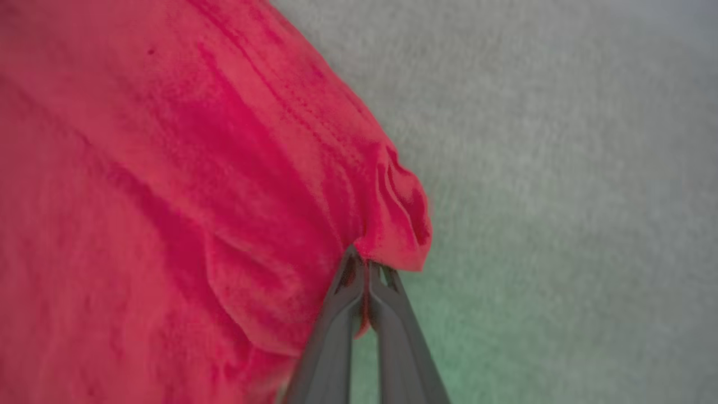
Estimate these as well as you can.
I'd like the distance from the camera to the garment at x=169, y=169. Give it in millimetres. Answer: Somewhere near 122 millimetres.
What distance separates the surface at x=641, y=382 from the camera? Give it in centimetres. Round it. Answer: It's about 13 centimetres away.
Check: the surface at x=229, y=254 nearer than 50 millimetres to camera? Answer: No.
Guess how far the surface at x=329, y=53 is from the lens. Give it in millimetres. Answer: Approximately 131 millimetres.
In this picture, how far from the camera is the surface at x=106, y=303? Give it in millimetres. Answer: It's about 115 millimetres away.
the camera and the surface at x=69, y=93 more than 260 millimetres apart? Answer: No.
